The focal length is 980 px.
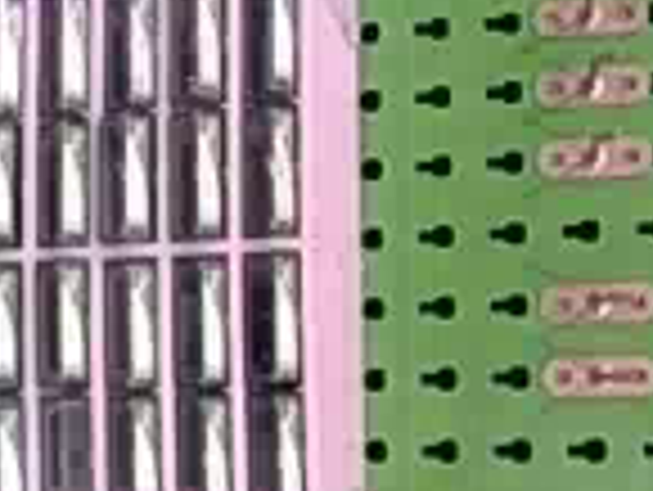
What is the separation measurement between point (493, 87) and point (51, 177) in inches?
12.19

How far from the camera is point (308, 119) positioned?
0.561 meters

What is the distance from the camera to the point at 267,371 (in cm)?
53.8

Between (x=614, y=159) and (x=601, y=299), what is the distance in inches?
3.79

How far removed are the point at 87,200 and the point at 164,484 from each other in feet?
0.557

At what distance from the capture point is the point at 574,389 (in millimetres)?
649

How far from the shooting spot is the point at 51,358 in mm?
565

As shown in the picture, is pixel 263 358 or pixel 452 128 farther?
pixel 452 128

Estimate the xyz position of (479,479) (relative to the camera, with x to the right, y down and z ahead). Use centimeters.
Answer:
(10.5, 16.1, 65.5)

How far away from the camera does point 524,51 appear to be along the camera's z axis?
68.8cm

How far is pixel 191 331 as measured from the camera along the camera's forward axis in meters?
0.551

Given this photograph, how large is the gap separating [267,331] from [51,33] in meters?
0.222

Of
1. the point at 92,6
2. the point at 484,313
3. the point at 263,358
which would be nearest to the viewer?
the point at 263,358

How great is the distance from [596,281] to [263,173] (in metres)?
0.250

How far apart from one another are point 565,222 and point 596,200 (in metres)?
0.026

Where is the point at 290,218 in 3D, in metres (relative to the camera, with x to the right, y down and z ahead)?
(-0.020, -0.014, 0.544)

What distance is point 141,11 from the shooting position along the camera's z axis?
0.580 meters

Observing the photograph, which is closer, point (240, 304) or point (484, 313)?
point (240, 304)

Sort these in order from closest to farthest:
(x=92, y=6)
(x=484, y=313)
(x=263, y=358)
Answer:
(x=263, y=358) → (x=92, y=6) → (x=484, y=313)

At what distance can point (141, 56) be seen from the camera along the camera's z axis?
0.575m

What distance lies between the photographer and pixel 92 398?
55.5 centimetres

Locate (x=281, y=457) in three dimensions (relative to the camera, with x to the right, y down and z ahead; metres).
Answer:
(-0.024, 0.117, 0.530)

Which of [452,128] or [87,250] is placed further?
[452,128]
